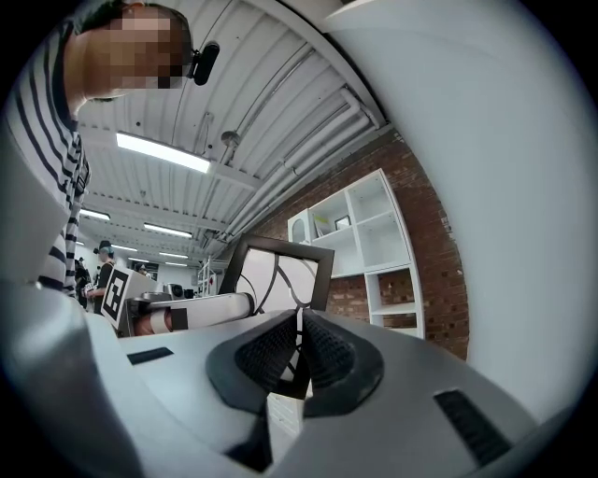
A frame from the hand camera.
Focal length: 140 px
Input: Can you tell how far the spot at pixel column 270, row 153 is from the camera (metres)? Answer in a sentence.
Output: The camera is separated from the spot at pixel column 270, row 153 by 1.75 m.
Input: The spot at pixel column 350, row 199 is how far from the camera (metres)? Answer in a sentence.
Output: The spot at pixel column 350, row 199 is at a depth of 1.00 m.
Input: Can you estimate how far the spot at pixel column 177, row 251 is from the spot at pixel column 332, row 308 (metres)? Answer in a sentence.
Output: The spot at pixel column 332, row 308 and the spot at pixel column 177, row 251 sit about 4.78 m from each other.
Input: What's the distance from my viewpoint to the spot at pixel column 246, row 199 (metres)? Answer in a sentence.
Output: The camera sees the spot at pixel column 246, row 199 at a depth of 2.59 m.
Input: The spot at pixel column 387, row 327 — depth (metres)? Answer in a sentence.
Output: From the look of it, the spot at pixel column 387, row 327 is 0.85 m from the camera.
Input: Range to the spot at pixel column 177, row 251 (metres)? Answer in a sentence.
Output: The estimated depth of the spot at pixel column 177, row 251 from the camera is 3.61 m.
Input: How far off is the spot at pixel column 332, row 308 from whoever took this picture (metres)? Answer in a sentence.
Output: From the viewpoint of this photo, the spot at pixel column 332, row 308 is 1.26 m away.
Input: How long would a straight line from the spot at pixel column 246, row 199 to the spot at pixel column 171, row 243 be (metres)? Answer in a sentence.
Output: The estimated distance from the spot at pixel column 171, row 243 to the spot at pixel column 246, row 199 is 3.08 m.
